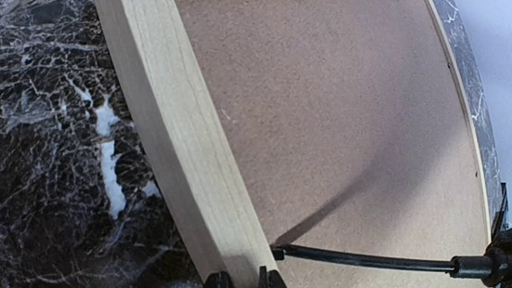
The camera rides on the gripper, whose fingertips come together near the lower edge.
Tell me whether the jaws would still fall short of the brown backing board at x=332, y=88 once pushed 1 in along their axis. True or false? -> True
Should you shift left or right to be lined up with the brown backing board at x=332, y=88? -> Right
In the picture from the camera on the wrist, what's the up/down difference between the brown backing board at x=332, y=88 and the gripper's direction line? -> 1.5 in up
